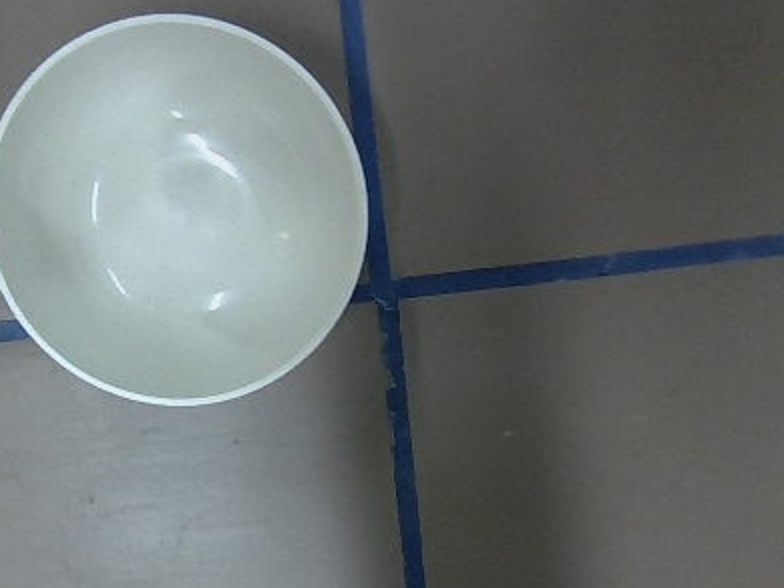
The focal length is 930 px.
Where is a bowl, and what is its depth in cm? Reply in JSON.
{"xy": [177, 217], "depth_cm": 43.2}
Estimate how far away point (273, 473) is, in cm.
45.0
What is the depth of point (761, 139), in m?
0.42
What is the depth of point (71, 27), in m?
0.42
